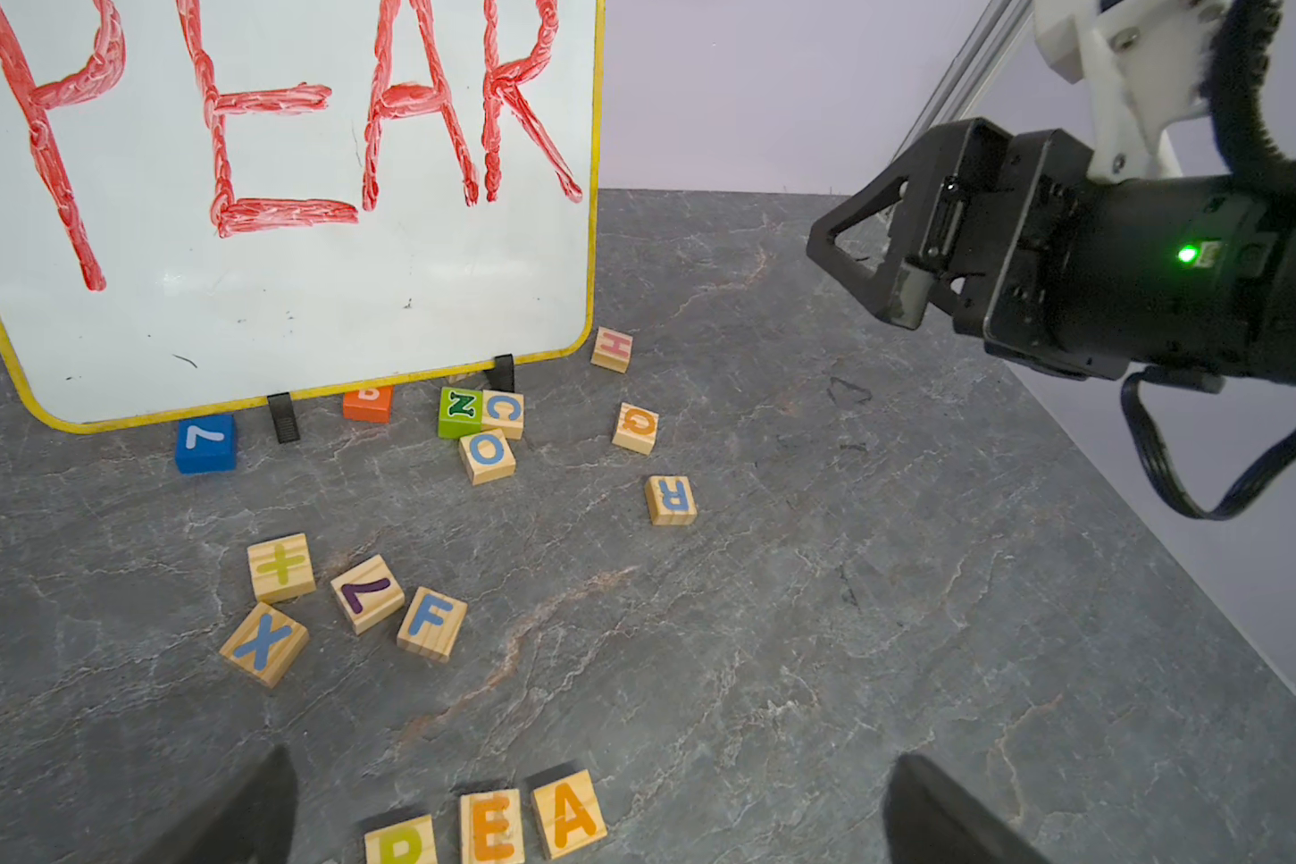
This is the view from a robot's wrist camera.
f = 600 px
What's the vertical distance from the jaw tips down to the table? The drop is 24.0 cm.
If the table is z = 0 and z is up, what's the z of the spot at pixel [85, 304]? It's 7.5 cm up.
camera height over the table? It's 34.4 cm up.
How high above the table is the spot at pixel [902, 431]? It's 0.0 cm up.
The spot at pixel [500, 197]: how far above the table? Its height is 11.8 cm.
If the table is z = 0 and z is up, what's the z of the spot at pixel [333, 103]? It's 16.0 cm up.
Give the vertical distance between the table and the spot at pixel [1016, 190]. Its height is 27.2 cm.
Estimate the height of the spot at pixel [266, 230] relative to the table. Its height is 10.4 cm.
